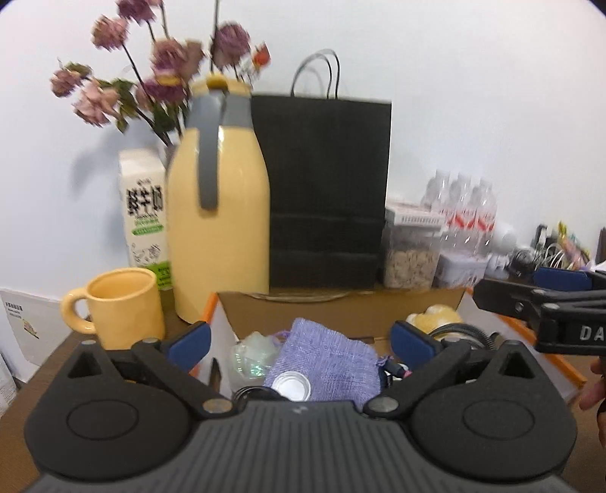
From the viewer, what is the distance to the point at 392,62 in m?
0.477

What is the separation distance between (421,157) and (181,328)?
0.559m

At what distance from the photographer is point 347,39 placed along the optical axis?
459 mm

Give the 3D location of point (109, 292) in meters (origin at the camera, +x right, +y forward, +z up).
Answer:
(-0.249, 0.304, -0.051)

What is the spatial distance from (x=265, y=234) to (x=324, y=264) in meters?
0.149

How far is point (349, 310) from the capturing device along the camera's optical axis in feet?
0.968

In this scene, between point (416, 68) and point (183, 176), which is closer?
point (183, 176)

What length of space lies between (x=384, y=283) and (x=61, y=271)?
82.9cm

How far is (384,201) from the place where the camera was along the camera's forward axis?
0.452 meters

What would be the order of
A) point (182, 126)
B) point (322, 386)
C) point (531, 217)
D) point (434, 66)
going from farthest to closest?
1. point (531, 217)
2. point (434, 66)
3. point (182, 126)
4. point (322, 386)

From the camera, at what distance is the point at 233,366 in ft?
0.740

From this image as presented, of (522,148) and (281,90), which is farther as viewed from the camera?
(522,148)

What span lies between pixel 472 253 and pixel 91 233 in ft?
2.906

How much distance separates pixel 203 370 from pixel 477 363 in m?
0.189

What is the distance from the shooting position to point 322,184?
0.452 meters

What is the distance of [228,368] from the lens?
0.250 meters

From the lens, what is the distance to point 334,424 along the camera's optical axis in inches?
2.07

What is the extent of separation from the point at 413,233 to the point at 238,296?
0.306 meters

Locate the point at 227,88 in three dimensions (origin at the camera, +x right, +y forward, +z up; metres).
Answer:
(-0.086, 0.283, 0.193)

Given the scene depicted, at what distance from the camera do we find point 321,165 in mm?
443

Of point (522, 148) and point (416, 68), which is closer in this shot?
point (416, 68)

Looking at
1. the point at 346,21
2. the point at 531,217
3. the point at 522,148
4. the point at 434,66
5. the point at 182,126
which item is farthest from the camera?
the point at 531,217

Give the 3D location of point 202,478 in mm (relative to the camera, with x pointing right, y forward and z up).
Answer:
(-17, 36, -40)
